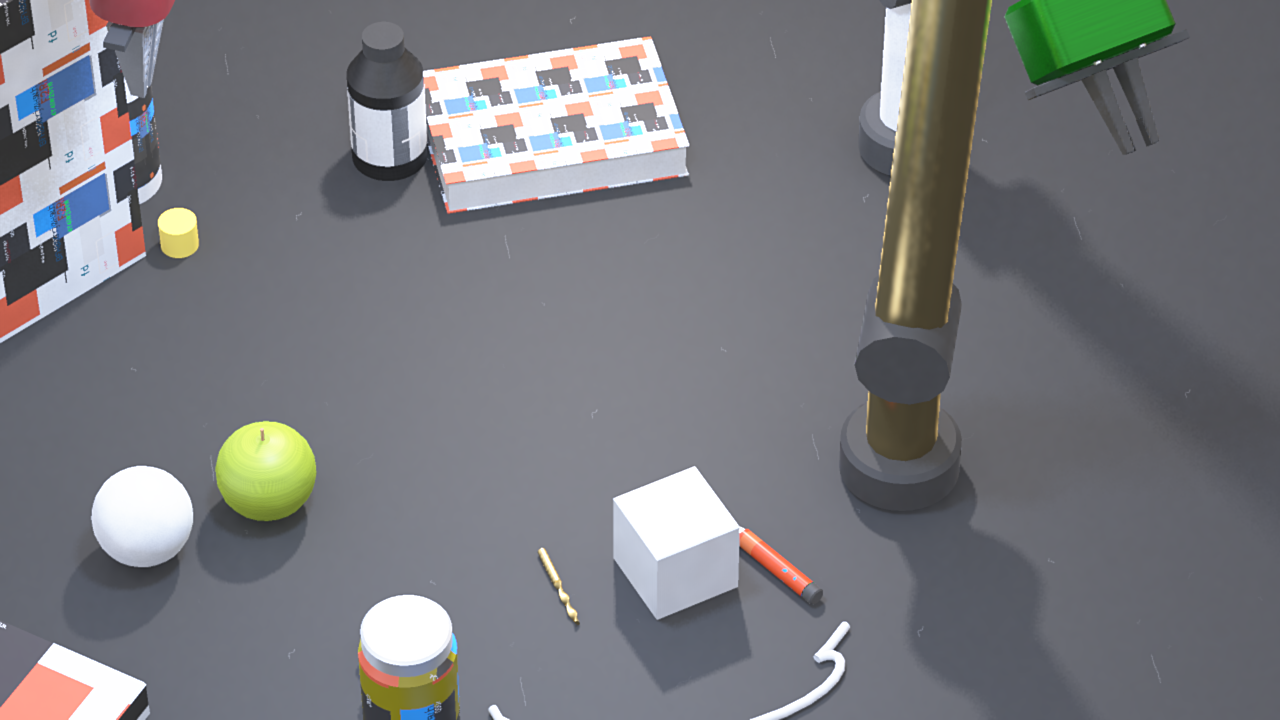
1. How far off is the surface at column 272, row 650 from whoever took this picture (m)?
2.62
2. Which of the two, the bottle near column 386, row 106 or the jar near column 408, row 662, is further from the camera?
bottle
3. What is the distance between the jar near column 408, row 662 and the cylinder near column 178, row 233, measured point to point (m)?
0.55
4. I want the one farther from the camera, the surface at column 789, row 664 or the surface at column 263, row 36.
surface at column 263, row 36
